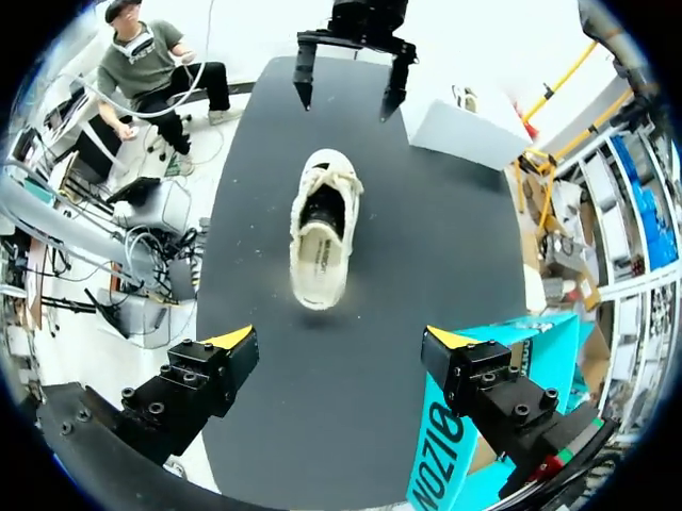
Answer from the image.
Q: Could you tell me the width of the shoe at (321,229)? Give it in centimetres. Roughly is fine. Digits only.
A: 8
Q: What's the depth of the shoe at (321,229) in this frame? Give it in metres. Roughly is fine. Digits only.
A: 0.29
